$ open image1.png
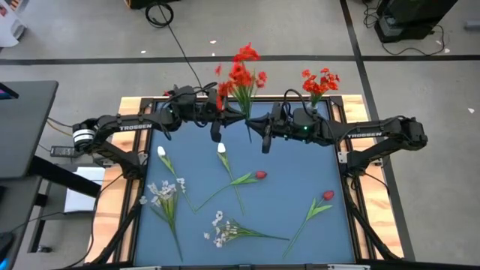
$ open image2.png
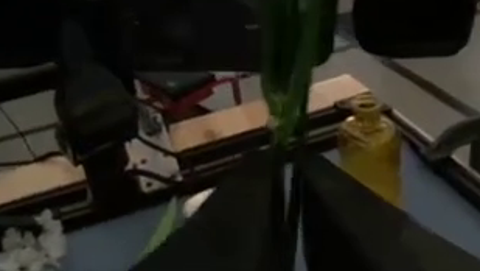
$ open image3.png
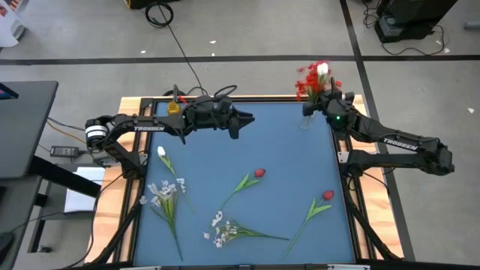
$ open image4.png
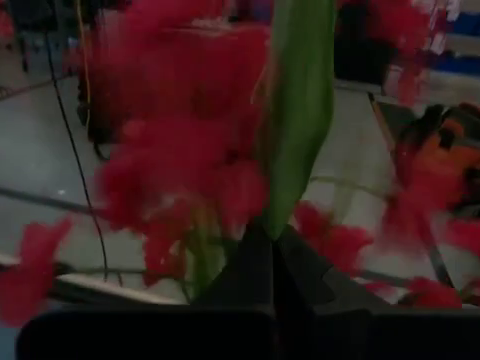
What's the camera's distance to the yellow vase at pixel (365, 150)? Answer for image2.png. roughly 0.505 m
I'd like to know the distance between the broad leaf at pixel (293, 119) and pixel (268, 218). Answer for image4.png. roughly 0.031 m
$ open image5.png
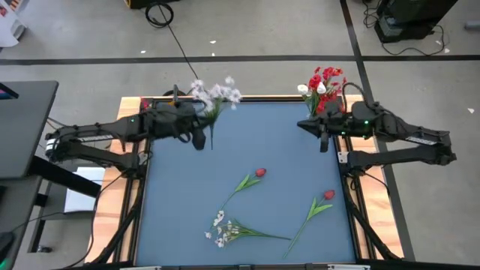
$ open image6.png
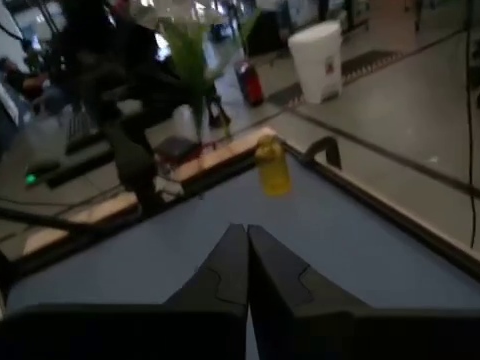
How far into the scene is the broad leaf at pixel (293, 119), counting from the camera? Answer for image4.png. roughly 0.091 m
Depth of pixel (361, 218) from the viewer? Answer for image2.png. roughly 0.075 m
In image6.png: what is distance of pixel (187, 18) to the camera roughly 0.391 m
